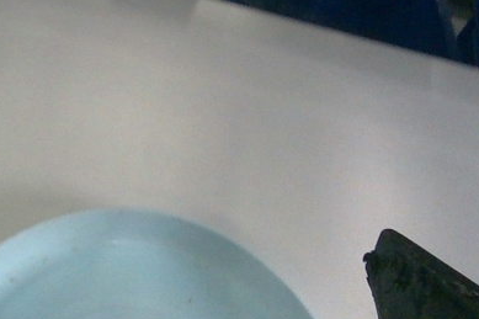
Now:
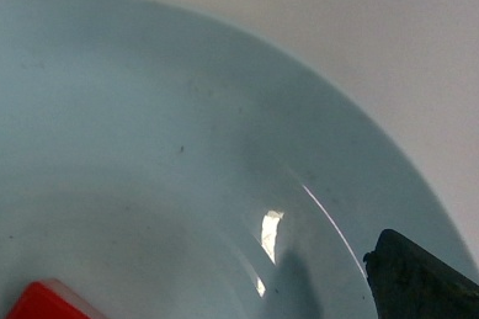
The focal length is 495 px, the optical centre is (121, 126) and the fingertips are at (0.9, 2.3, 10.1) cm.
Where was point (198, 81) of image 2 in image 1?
[200, 261]
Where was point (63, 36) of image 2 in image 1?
[127, 231]
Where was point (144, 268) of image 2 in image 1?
out of view
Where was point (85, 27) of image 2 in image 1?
[139, 227]
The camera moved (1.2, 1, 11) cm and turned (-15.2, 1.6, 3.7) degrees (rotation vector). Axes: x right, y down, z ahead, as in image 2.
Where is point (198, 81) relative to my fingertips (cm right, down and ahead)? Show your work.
Match in image 1: (200, 261)
Lens distortion: small
Corrected for the turn = (200, 261) rotated by (15.2, -1.6, -3.7) degrees = (187, 122)
Disparity in y = 122 - 81 = 41 px
Pixels from centre = 122 - 126 = -4 px
Depth = (focal length * move down - pixels from centre * move ahead) / disparity = (495 * 1 - (-4) * 11) / 41 = (495 - (-44)) / 41 = 539 / 41 = 13.1 cm
Right of the camera = (x - centre x) * depth / focal length = (198 - 121) * 13.1 / 495 = 2.0 cm
Down from the camera = (y - centre y) * depth / focal length = (81 - 126) * 13.1 / 495 = -1.2 cm
Offset = (right, down, depth) - fingertips = (2.0, -1.2, 13.1) - (0.9, 2.3, 10.1) = (1.1, -3.5, 3.0) cm
Between the fingers? no
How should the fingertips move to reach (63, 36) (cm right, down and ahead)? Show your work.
Match in image 1: (127, 231)
Lens distortion: small
Corrected for the turn = (127, 231) rotated by (15.2, -1.6, -3.7) degrees = (116, 98)
Disparity in y = 98 - 36 = 62 px
Pixels from centre = 98 - 126 = -28 px
Depth = (focal length * move down - pixels from centre * move ahead) / disparity = (495 * 1 - (-28) * 11) / 62 = (495 - (-308)) / 62 = 803 / 62 = 13.0 cm
Right of the camera = (x - centre x) * depth / focal length = (63 - 121) * 13.0 / 495 = -1.5 cm
Down from the camera = (y - centre y) * depth / focal length = (36 - 126) * 13.0 / 495 = -2.4 cm
Offset = (right, down, depth) - fingertips = (-1.5, -2.4, 13.0) - (0.9, 2.3, 10.1) = (-2.4, -4.7, 2.9) cm
Between the fingers? no
